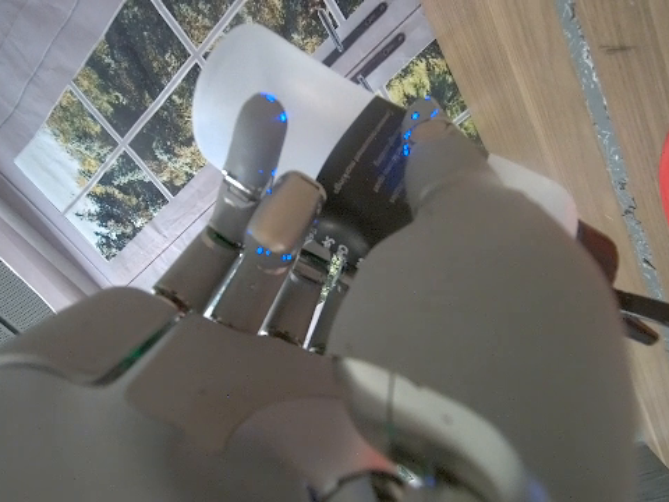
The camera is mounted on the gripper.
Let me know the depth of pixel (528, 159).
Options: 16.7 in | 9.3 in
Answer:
16.7 in
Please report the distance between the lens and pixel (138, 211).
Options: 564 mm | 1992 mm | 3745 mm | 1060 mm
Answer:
564 mm
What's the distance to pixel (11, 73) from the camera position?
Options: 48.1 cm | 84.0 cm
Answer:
48.1 cm
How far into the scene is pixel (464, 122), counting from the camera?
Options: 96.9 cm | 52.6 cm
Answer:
52.6 cm
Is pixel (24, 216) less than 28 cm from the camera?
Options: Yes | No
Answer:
No
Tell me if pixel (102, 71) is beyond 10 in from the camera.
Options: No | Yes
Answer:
Yes
